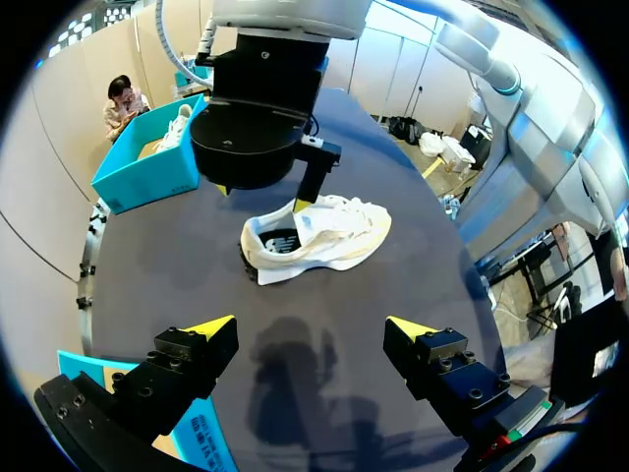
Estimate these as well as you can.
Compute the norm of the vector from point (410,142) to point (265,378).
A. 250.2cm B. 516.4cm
A
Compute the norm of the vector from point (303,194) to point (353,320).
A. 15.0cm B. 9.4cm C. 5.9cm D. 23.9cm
D
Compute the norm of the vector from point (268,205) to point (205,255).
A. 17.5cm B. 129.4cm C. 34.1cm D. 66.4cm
A
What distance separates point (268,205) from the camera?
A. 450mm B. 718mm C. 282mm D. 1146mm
A
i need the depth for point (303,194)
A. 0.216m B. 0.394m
A
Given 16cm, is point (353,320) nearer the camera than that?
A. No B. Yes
A
